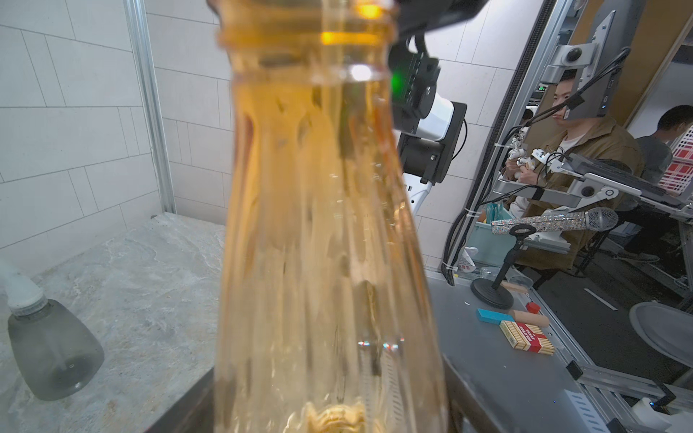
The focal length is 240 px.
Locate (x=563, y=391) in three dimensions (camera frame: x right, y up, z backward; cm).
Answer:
(47.4, -31.8, -50.1)

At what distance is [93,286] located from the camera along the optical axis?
1.755 ft

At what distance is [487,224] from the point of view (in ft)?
2.721

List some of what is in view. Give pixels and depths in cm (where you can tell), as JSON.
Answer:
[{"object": "smoky grey bottle", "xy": [56, 348], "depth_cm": 35.4}, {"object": "orange bottle", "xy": [321, 224]}]

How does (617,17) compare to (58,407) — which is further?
(617,17)

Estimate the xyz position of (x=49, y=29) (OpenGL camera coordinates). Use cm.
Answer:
(-59.3, 38.6, -50.2)

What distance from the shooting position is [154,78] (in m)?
0.701

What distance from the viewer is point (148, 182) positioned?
2.581 ft

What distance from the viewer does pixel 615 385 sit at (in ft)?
1.727

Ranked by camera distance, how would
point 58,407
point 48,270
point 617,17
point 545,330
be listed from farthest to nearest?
point 545,330 → point 48,270 → point 617,17 → point 58,407

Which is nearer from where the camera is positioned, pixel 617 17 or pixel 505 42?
pixel 617 17

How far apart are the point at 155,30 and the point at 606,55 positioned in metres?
1.029

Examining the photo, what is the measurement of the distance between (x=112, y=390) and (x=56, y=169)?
0.503 metres

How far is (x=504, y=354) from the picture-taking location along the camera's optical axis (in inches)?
22.01

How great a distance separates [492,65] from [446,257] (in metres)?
0.502

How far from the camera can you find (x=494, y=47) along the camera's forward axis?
1.891 ft

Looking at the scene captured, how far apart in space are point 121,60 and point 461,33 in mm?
868

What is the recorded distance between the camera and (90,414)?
348 millimetres
